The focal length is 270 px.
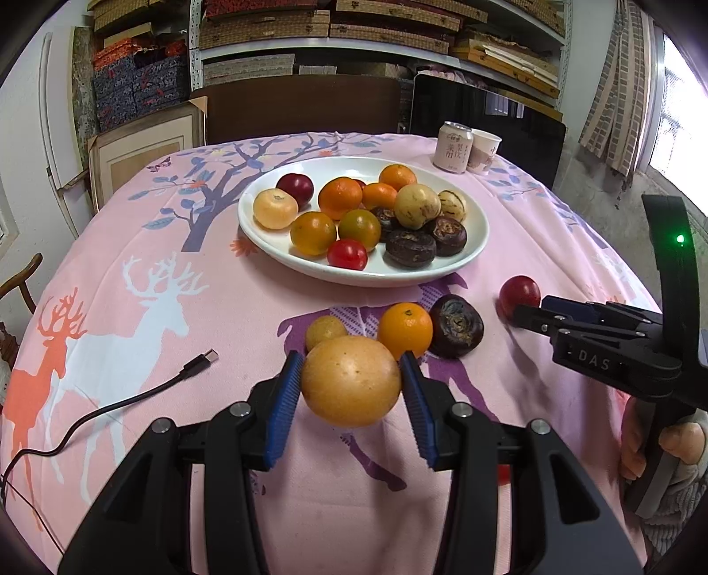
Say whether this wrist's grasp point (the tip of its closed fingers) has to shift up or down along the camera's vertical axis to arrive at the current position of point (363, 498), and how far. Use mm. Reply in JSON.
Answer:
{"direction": "down", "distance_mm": 75}

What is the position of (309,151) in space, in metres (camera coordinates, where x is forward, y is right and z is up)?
(0.451, -0.073, 0.259)

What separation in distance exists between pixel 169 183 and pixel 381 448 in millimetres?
469

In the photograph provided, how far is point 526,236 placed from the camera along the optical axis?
310 mm

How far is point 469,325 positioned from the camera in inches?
6.92

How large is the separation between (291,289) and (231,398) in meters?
0.099

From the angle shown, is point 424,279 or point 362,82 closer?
point 424,279

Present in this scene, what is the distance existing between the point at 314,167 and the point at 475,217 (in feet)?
0.702

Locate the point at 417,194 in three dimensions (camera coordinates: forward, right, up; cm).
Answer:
(21.3, 5.7, 8.1)

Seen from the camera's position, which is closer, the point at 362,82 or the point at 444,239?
the point at 444,239

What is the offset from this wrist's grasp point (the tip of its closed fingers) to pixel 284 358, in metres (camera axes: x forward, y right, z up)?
(0.042, -0.042, -0.009)

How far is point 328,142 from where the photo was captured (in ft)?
1.595

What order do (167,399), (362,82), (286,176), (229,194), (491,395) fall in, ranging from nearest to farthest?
(167,399)
(491,395)
(286,176)
(229,194)
(362,82)

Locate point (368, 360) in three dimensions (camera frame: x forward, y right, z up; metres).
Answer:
(0.107, 0.008, -0.028)

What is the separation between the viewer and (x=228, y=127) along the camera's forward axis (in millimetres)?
890

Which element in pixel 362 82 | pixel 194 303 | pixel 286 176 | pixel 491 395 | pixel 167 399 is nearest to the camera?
pixel 167 399

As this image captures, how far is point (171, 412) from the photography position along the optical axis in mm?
133

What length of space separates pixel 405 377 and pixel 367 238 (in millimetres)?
140

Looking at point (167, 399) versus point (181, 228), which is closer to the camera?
point (167, 399)

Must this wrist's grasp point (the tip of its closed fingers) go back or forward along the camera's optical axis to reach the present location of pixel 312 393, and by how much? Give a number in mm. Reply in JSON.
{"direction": "back", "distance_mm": 26}

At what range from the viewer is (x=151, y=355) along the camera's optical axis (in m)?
0.156

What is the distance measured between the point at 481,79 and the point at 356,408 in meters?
1.603

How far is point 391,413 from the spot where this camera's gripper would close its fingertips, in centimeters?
5.0

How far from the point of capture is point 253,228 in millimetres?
220

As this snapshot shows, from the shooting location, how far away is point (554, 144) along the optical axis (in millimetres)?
1028

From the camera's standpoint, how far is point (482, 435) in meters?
0.061

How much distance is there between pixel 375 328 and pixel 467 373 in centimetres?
7.4
